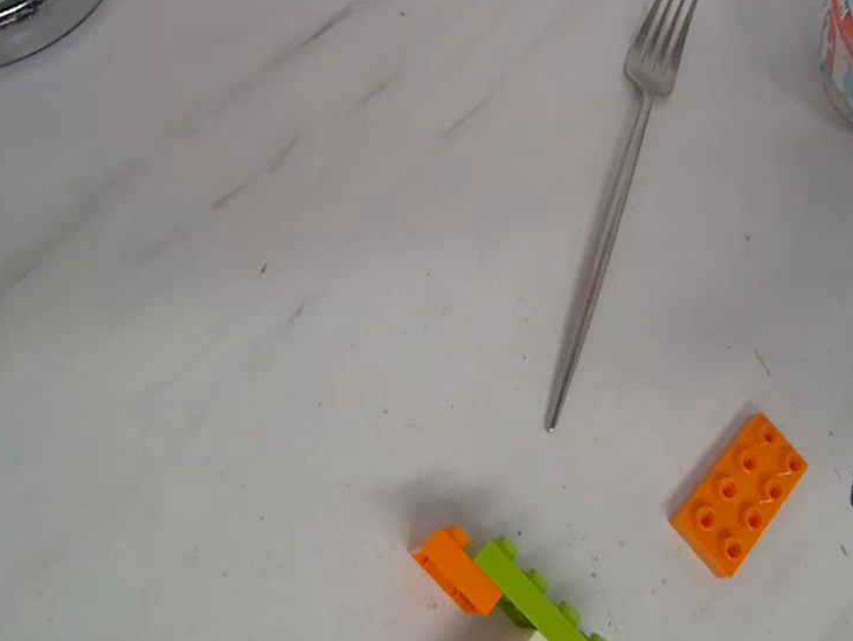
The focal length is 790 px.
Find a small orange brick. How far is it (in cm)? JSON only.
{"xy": [725, 518], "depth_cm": 33.0}
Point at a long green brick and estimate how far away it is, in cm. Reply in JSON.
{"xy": [546, 615], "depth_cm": 27.7}
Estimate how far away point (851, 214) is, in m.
0.409
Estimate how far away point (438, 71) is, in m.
0.362
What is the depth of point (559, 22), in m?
0.390
